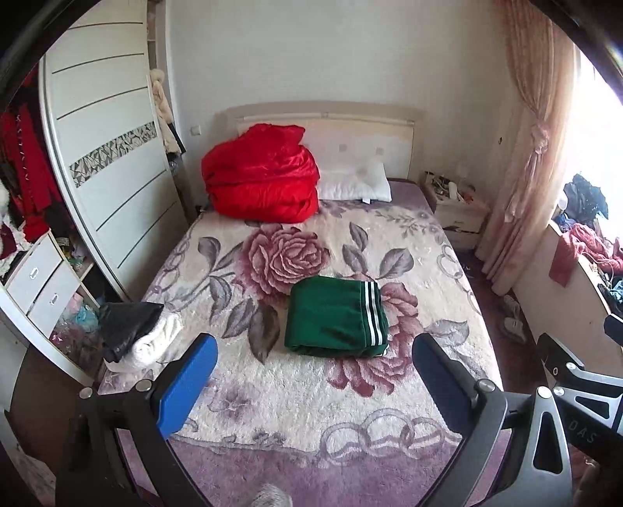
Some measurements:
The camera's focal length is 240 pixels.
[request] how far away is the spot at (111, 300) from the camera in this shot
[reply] The camera is 124.0 centimetres from the spot at (111, 300).
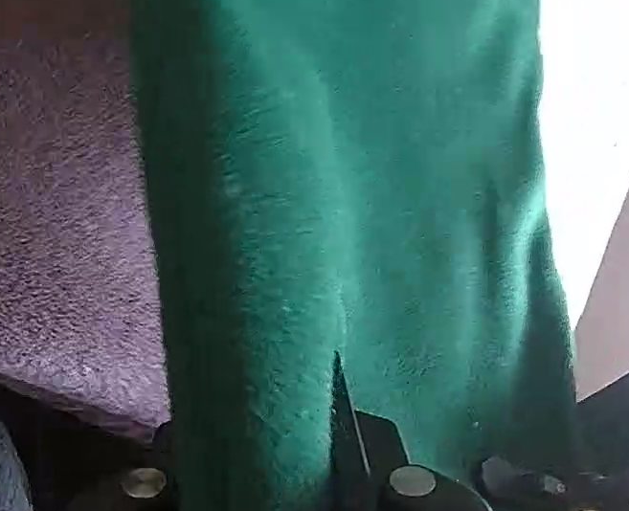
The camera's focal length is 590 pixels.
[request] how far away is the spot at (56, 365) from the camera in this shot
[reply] The camera is 25.8 centimetres from the spot at (56, 365).
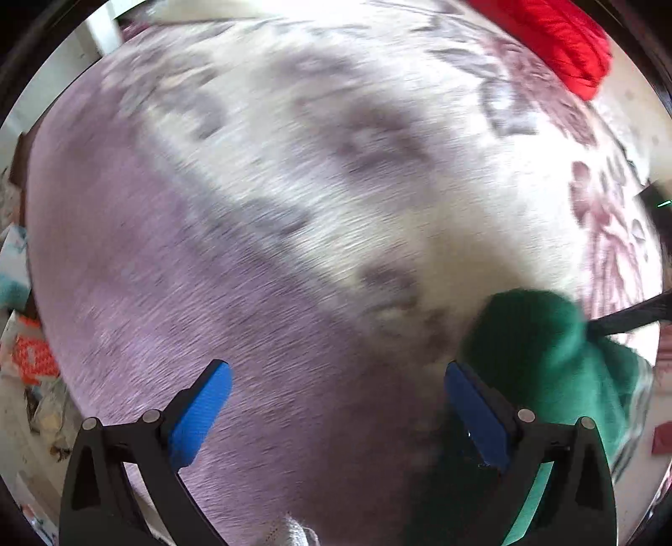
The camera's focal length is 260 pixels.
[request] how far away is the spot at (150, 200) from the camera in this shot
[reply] The camera is 15.9 centimetres from the spot at (150, 200).
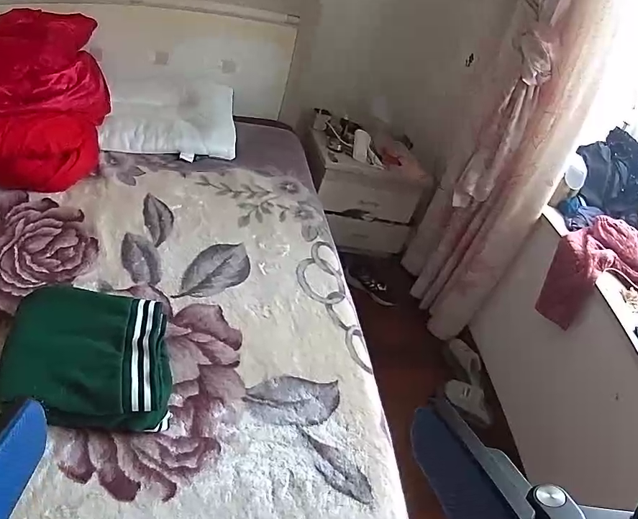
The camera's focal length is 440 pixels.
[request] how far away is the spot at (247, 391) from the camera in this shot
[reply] The camera is 99.3 centimetres from the spot at (247, 391).
